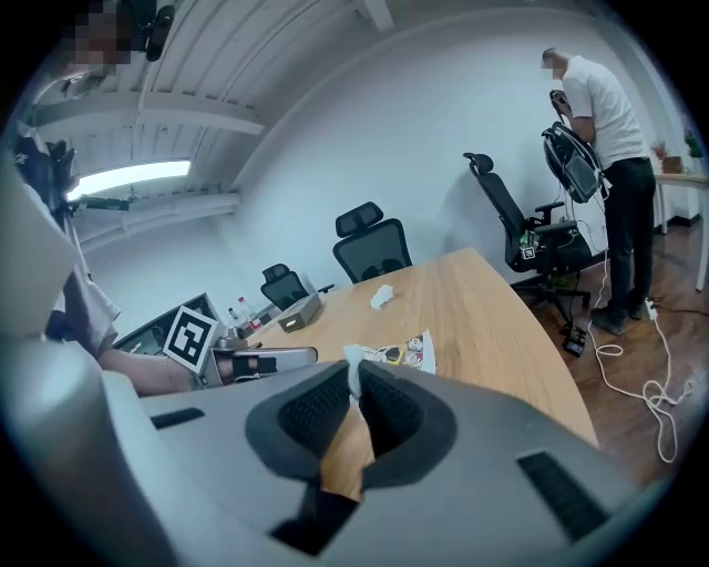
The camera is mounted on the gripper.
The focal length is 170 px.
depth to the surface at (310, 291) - 223cm
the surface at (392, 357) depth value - 23cm
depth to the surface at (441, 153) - 109cm
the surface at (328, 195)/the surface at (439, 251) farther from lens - the surface at (328, 195)
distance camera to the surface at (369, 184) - 143cm
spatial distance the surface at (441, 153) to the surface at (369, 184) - 69cm
